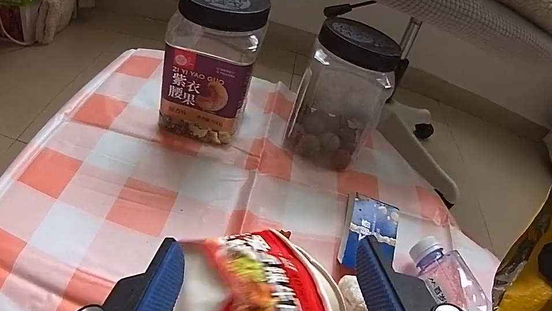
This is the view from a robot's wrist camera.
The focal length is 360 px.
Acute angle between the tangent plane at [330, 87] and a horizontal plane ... 89°
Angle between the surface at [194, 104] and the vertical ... 2°
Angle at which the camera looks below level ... 41°
